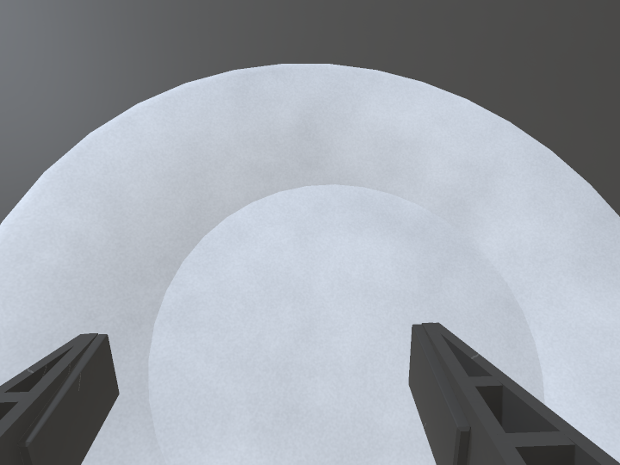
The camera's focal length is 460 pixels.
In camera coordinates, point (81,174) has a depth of 14.0 cm.
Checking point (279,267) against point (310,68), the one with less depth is point (279,267).
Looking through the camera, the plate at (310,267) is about 15.2 cm away.
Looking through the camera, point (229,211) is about 15.6 cm away.
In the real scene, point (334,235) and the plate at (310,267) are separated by 1.5 cm, point to point.
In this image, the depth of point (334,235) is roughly 15.9 cm.
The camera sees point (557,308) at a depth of 15.5 cm.
